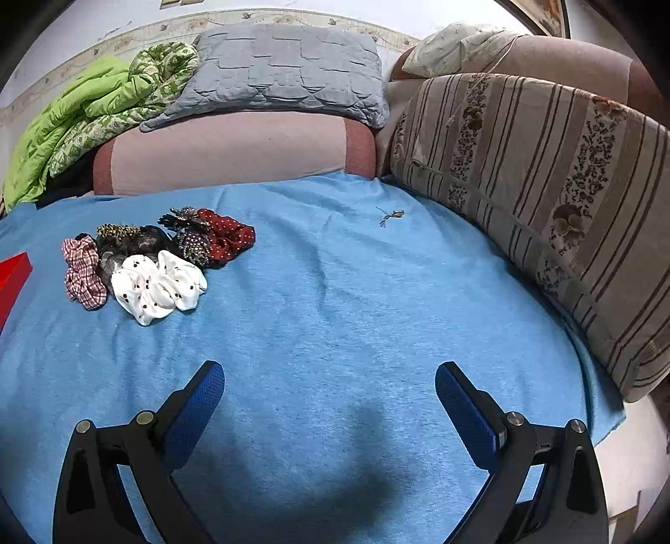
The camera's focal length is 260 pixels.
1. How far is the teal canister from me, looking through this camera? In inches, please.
I don't see the teal canister anywhere in the frame.
